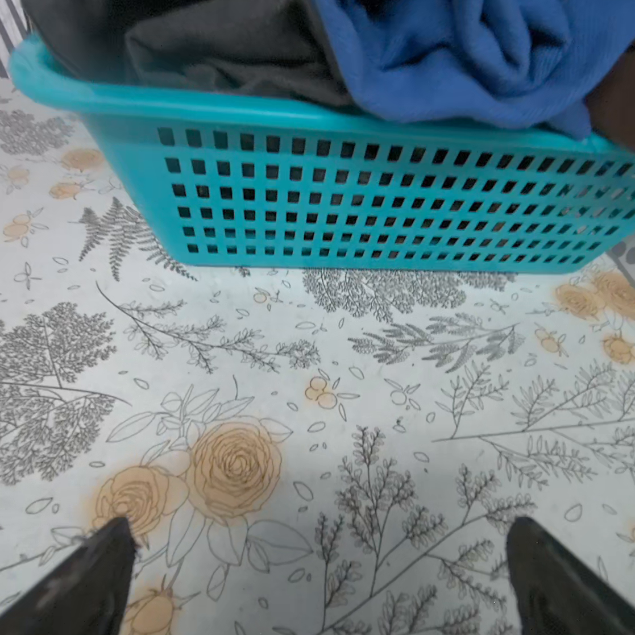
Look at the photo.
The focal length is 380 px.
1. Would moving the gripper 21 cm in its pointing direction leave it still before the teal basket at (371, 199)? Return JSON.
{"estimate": false}
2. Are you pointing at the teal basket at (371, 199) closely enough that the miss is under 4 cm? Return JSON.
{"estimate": false}
